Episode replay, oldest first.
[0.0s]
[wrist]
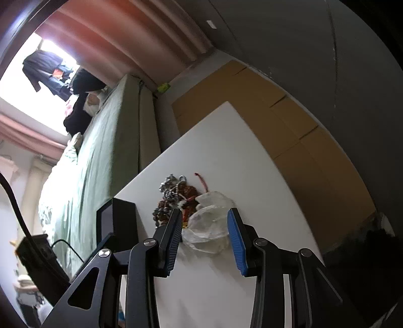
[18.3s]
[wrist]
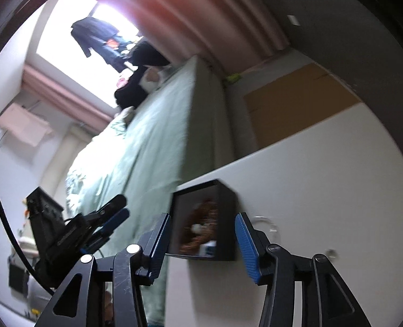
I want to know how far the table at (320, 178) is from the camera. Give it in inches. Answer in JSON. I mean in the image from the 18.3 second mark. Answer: {"answer_in": 7.3}
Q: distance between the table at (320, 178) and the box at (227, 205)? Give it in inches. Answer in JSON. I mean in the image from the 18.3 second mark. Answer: {"answer_in": 5.7}
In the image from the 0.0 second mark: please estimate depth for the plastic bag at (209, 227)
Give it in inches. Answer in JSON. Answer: {"answer_in": 7.3}
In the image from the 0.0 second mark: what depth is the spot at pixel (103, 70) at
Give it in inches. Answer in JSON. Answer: {"answer_in": 39.5}
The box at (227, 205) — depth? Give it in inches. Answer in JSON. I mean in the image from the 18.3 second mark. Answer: {"answer_in": 9.5}
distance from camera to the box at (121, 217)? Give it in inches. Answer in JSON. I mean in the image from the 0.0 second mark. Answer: {"answer_in": 10.7}
